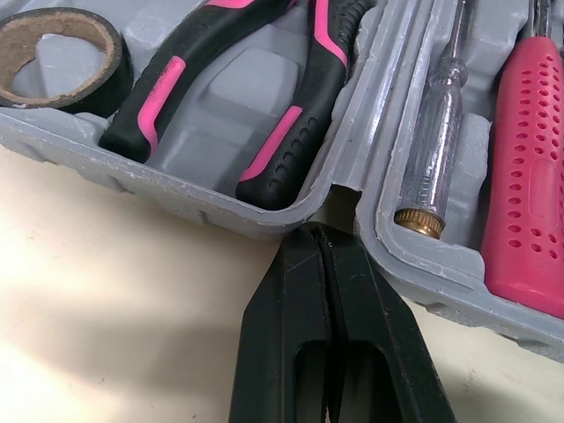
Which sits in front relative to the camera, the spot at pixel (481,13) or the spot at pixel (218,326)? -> spot at pixel (218,326)
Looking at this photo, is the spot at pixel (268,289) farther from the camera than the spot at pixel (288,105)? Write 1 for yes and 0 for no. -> 0
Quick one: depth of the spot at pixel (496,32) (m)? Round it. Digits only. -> 0.13
